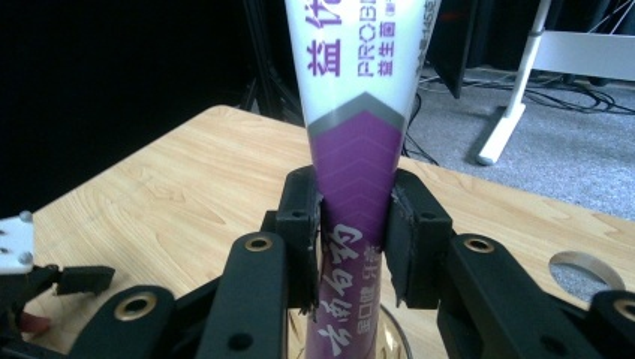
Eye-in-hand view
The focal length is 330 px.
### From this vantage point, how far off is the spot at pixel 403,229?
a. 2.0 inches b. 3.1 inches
b.

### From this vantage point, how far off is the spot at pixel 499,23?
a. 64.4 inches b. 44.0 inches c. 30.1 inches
a.

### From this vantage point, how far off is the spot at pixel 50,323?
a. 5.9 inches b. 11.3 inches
b.

